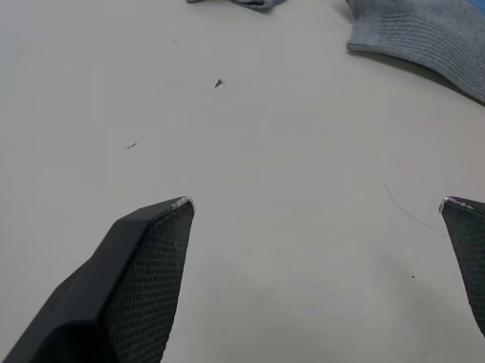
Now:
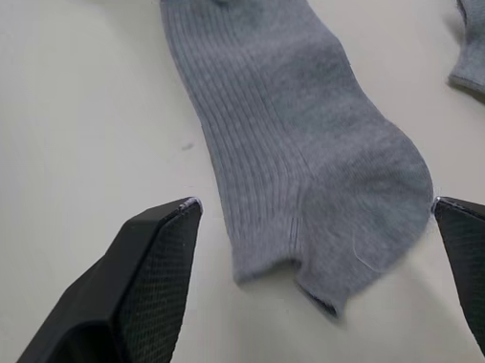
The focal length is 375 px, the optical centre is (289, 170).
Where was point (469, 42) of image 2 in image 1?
[356, 18]
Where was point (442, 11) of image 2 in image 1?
[330, 0]
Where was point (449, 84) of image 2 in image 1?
[349, 53]
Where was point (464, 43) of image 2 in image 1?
[353, 20]
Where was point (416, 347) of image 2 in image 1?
[365, 250]
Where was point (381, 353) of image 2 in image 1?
[337, 263]
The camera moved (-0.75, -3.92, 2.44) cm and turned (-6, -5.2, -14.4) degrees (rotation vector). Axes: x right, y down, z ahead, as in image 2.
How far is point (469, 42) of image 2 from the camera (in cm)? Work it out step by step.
In image 1: (356, 18)
Lens distortion: small
With the camera's turn undone = (356, 18) rotated by (6, 5.2, 14.4) degrees = (440, -6)
Parallax in y = -6 - 42 = -48 px
Pixels from centre = -6 - 170 = -176 px
Depth = (focal length * move down - pixels from centre * move ahead) / parallax = (375 * (-3.92) - (-176) * 2.44) / (-48) = (-1470 - (-429.44)) / (-48) = -1040.56 / (-48) = 21.7 cm
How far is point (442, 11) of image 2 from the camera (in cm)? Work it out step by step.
In image 1: (330, 0)
Lens distortion: small
With the camera's turn undone = (330, 0) rotated by (6, 5.2, 14.4) degrees = (417, -32)
Parallax in y = -32 - 11 = -43 px
Pixels from centre = -32 - 170 = -202 px
Depth = (focal length * move down - pixels from centre * move ahead) / parallax = (375 * (-3.92) - (-202) * 2.44) / (-43) = (-1470 - (-492.88)) / (-43) = -977.12 / (-43) = 22.7 cm
